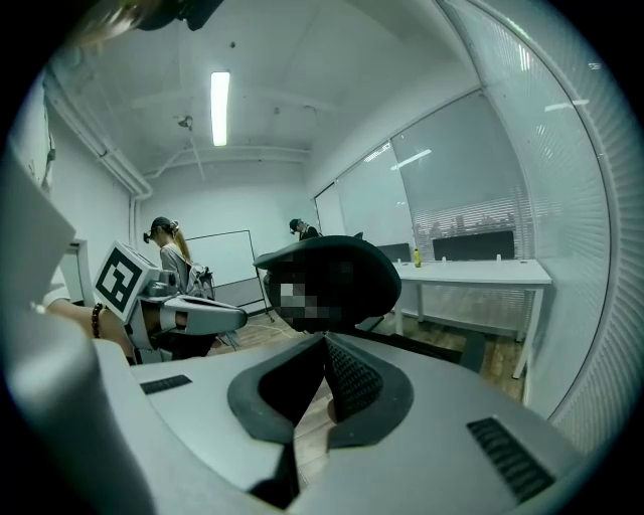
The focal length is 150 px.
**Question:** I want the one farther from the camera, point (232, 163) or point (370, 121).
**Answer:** point (232, 163)

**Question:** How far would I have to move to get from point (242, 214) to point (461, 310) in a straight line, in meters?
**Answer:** 3.97 m

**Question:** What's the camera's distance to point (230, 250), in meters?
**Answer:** 2.50 m

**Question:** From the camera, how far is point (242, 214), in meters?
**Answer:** 2.96 m

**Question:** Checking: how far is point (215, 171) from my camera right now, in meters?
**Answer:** 2.69 m

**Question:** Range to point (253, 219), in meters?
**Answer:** 3.06 m

